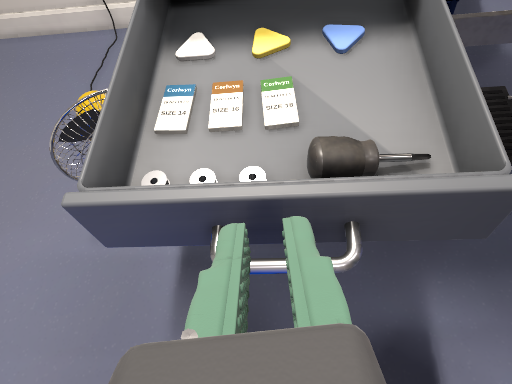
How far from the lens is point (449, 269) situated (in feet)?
2.953

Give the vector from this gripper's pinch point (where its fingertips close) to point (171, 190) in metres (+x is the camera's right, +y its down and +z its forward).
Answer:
(-0.057, -0.021, 0.075)

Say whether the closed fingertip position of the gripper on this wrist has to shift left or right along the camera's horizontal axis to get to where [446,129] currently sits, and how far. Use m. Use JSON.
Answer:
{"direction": "right", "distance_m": 0.150}

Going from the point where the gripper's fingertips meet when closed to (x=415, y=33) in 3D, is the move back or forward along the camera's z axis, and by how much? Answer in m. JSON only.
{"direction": "forward", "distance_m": 0.214}

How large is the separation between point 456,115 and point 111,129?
26.5 cm

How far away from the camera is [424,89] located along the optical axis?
13.51 inches

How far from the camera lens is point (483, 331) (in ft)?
2.699

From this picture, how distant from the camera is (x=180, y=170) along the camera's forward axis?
326 mm

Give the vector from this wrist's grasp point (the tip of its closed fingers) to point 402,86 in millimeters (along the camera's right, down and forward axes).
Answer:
(128, -115, 181)

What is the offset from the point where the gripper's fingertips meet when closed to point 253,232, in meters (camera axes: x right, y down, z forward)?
(-0.006, 0.009, 0.104)

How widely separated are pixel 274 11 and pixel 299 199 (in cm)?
28.4

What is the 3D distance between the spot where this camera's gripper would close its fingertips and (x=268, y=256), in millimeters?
814

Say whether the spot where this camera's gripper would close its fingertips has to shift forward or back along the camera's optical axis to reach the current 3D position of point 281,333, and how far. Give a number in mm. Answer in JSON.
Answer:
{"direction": "back", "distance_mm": 120}

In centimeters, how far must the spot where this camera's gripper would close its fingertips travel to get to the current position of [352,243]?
9.8

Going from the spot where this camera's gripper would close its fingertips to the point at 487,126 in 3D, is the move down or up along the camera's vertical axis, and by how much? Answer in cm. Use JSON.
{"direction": "up", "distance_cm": 6.2}

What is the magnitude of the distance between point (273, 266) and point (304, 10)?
0.308m

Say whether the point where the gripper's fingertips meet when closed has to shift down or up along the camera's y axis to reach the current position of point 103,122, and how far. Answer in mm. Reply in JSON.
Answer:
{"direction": "up", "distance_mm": 72}

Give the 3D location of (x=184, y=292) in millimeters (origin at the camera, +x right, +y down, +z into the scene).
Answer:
(-174, 245, 943)

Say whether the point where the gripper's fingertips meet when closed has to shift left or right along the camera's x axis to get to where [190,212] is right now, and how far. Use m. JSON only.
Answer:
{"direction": "left", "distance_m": 0.047}

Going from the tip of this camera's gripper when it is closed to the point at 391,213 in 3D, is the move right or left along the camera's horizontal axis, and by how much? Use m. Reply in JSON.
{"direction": "right", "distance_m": 0.081}
